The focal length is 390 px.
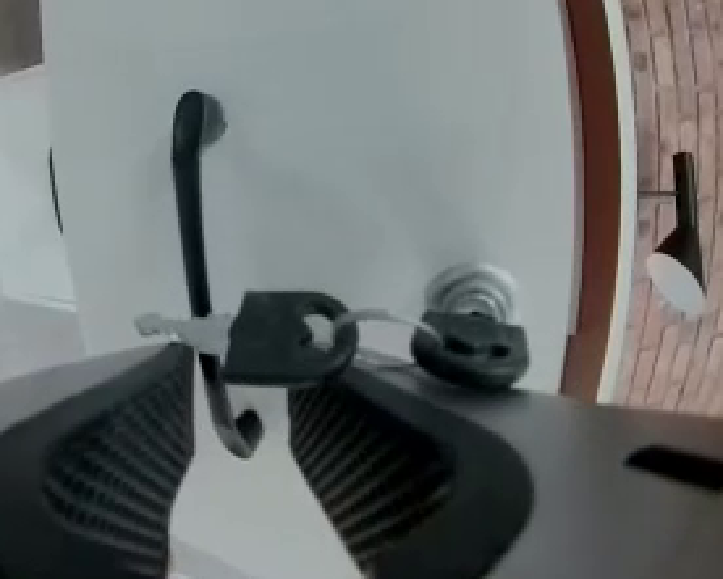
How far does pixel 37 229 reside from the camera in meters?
0.40

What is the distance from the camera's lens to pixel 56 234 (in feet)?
1.31

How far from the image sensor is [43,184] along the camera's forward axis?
1.229 feet

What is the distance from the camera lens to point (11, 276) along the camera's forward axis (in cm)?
43.5

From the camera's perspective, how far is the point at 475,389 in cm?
9.5

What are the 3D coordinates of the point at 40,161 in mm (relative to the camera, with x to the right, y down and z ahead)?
(-390, -136, 362)

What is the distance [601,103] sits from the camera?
0.878 ft

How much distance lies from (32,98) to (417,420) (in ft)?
1.75

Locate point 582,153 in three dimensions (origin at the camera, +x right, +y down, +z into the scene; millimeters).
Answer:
(195, -103, 324)

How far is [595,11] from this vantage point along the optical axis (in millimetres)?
231

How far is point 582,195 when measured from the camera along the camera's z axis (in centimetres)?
33.7

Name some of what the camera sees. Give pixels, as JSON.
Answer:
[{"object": "thin black handle", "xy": [187, 221]}, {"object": "lock", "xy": [472, 334]}]
